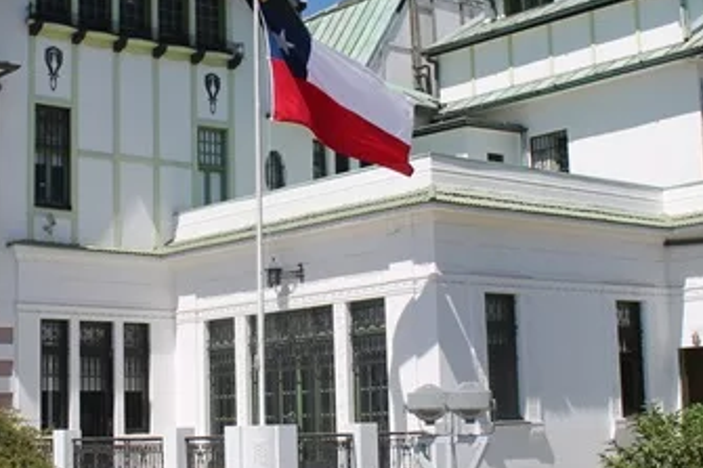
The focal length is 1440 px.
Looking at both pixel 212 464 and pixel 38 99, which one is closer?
pixel 212 464

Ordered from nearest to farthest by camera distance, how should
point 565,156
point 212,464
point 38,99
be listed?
1. point 212,464
2. point 38,99
3. point 565,156

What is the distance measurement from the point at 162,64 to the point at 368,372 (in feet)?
26.7

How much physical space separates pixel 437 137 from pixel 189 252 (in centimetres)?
876

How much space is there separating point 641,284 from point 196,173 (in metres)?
8.64

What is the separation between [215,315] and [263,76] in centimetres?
572

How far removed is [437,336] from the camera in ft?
72.2

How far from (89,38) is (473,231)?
849cm

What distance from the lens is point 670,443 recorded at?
20.5 meters

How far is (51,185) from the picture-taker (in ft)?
84.9

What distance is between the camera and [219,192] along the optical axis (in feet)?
93.0

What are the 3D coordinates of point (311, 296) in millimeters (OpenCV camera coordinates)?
(-673, 1048, 24149)

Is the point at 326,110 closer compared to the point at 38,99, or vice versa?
the point at 326,110

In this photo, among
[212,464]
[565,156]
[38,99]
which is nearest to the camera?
[212,464]

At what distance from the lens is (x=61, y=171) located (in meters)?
26.1

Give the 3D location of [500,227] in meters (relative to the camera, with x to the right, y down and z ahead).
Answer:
(2.36, -0.11, 23.32)

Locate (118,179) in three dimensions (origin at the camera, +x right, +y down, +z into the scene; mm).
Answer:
(-4359, -1022, 26750)

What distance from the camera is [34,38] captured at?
25.9 metres

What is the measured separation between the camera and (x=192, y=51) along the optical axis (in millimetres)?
27828

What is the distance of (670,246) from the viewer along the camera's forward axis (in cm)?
2647

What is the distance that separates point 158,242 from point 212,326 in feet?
6.61

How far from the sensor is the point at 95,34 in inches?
1044

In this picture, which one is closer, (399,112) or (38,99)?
(399,112)
